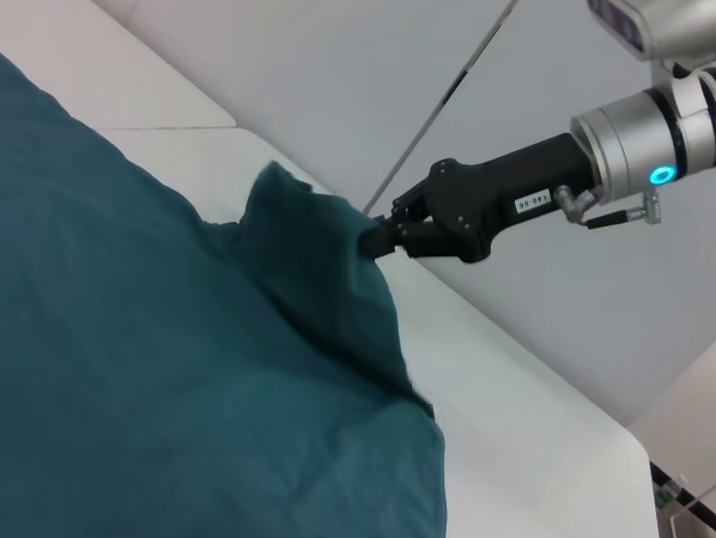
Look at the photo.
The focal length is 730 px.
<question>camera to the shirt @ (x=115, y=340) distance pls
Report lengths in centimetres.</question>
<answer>39.4 cm.</answer>
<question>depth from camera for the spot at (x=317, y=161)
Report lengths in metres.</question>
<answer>0.843 m.</answer>
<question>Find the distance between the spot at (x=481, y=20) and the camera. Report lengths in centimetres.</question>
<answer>74.7 cm.</answer>
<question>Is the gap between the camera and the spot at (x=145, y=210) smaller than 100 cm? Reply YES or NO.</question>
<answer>YES.</answer>
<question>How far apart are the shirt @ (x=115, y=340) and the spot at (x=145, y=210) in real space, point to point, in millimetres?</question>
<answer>160 mm.</answer>
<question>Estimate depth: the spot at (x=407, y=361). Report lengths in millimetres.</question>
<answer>595 mm.</answer>
